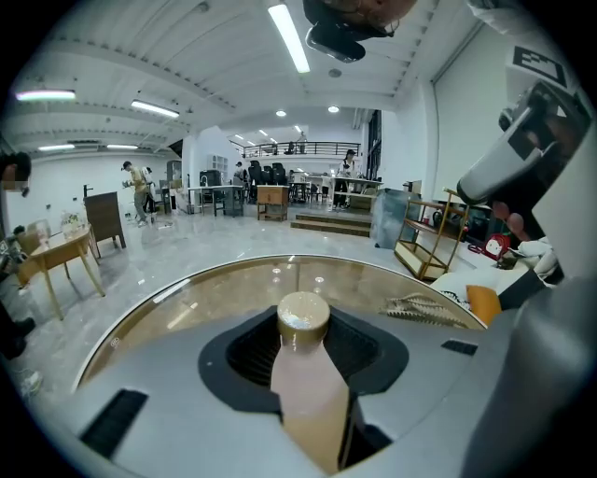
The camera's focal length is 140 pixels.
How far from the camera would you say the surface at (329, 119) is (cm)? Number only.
357.7
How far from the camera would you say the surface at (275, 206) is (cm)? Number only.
309.0
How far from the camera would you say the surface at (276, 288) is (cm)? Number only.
36.4
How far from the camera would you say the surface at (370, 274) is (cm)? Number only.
34.6
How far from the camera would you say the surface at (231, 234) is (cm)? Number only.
192.0
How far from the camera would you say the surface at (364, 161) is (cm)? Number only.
408.2
